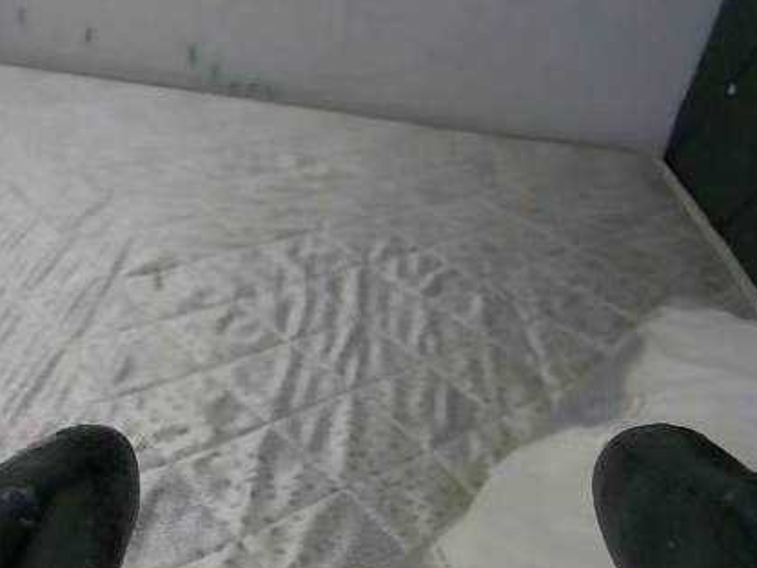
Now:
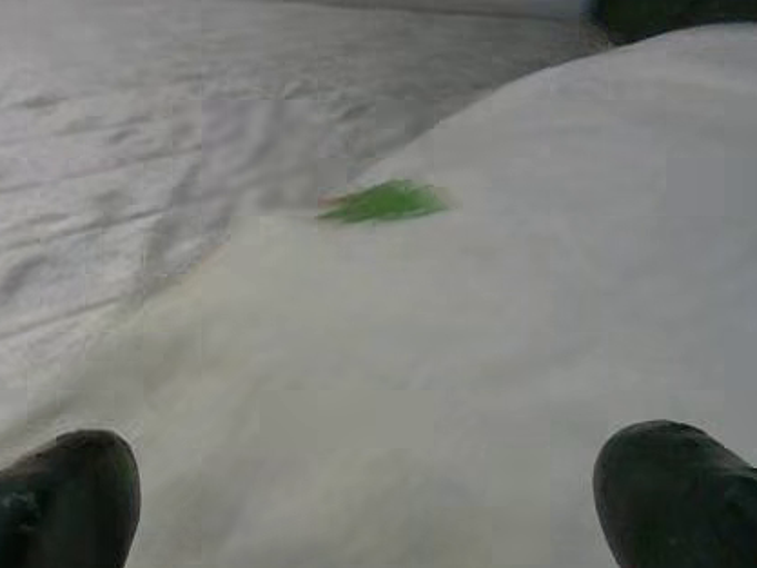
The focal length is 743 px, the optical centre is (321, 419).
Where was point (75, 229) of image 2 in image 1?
[192, 448]
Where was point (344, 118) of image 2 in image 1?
[426, 296]
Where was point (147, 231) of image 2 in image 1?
[254, 457]
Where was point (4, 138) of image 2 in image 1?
[128, 323]
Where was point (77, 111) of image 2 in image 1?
[189, 284]
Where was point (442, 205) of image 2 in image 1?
out of view
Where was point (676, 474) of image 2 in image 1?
on the gripper
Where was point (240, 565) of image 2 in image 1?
out of view
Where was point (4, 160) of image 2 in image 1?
[129, 353]
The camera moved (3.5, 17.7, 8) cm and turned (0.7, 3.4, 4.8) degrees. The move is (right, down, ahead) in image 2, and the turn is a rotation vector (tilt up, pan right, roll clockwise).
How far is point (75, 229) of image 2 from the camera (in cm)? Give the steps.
Match in image 1: (192, 448)
Lens distortion: small
With the camera's turn undone = (192, 448) rotated by (-0.7, -3.4, -4.8) degrees = (149, 470)
Shift in y = 470 − 229 = 241 px
Pixels from centre = 470 − 419 = 51 px
Depth = (focal length × move down − pixels from centre × move ahead) ÷ shift = (743 × 17.7 − 51 × 8) ÷ 241 = (13151.1 − 408) ÷ 241 = 12743.1 ÷ 241 = 52.9 cm
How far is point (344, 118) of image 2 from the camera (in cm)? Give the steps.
Match in image 1: (426, 296)
Lens distortion: small
With the camera's turn undone = (426, 296) rotated by (-0.7, -3.4, -4.8) degrees = (371, 300)
Shift in y = 300 − 118 = 182 px
Pixels from centre = 300 − 419 = -119 px
Depth = (focal length × move down − pixels from centre × move ahead) ÷ shift = (743 × 17.7 − (-119) × 8) ÷ 182 = (13151.1 − (-952)) ÷ 182 = 14103.1 ÷ 182 = 77.5 cm
